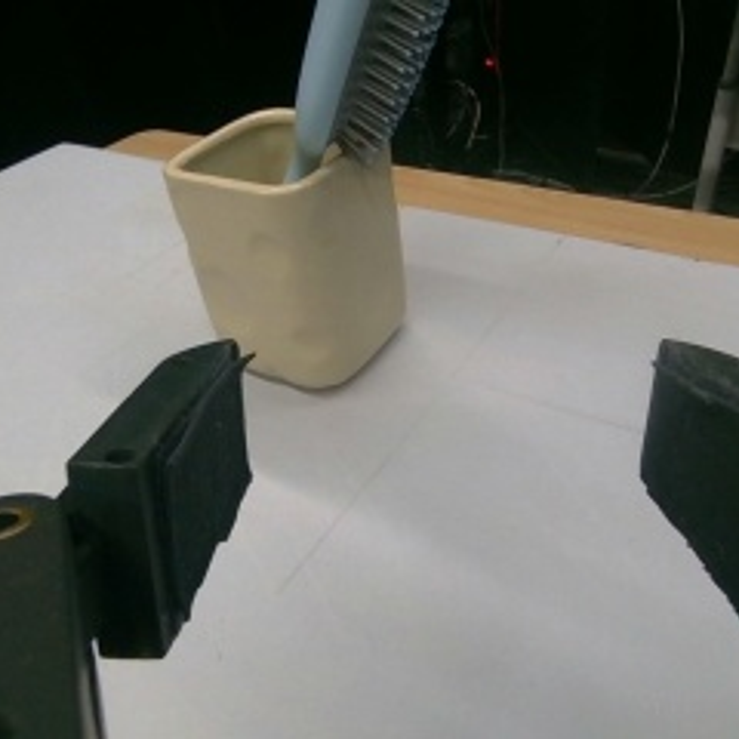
the cup how wide
Give it in millimetres.
Roughly 95mm
How long does the cup measure from end to end? Give it in millimetres.
Roughly 138mm
Work out how far the cup is from the camera's viewpoint. Give it in millimetres.
Roughly 268mm
